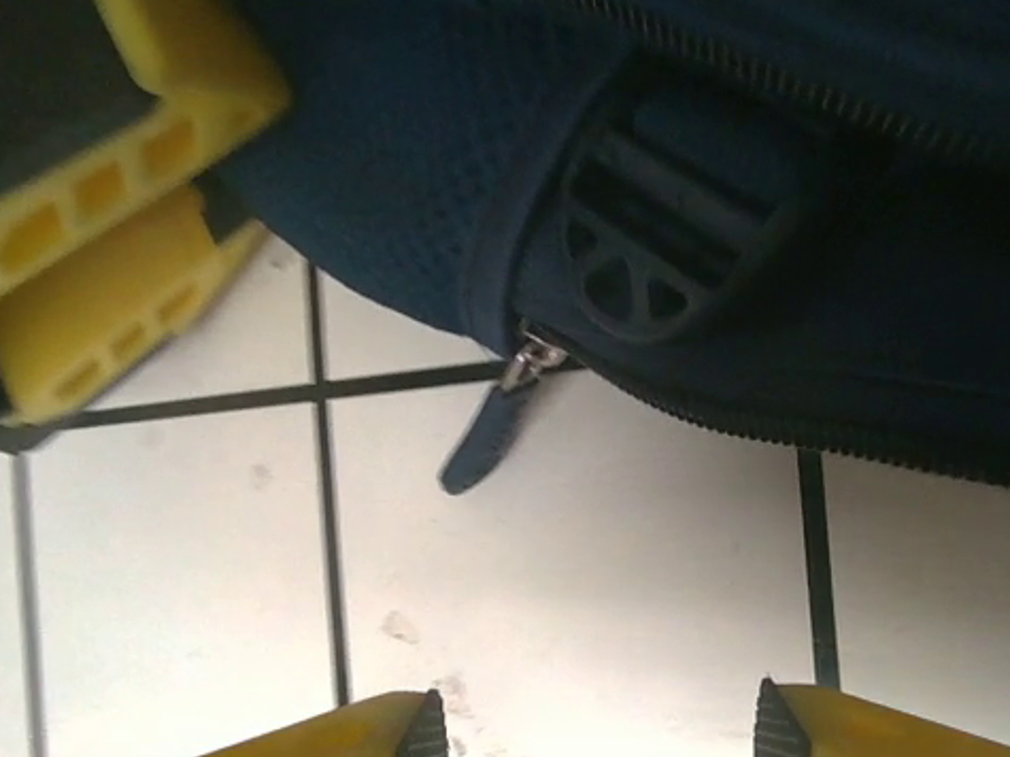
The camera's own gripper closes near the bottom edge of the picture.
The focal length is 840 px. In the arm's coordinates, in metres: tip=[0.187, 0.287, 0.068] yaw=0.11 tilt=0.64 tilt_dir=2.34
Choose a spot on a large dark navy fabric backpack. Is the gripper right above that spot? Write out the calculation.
Large dark navy fabric backpack: pixel (883, 181)
Going straight down, the gripper lands at: (728, 633)
Error right in the image ≈ 0.030 m
Error up in the image ≈ 0.063 m
Image right, in the arm's axes = (cos(yaw), sin(yaw)) = (cos(0.11), sin(0.11)) = (0.994, 0.110)
Image up, in the arm's axes = (-sin(yaw), cos(yaw)) = (-0.110, 0.994)
Move = error right × image right + error up × image up = 0.030 × (0.994, 0.110) + 0.063 × (-0.110, 0.994) = (0.023, 0.066) m
Target = tip + move = (0.187, 0.287) + (0.023, 0.066) = (0.210, 0.353) m
Length of the move = √(0.023² + 0.066²) = 0.070 m
Lined up (within 0.02 m)? 0.070 ≥ 0.02, so no
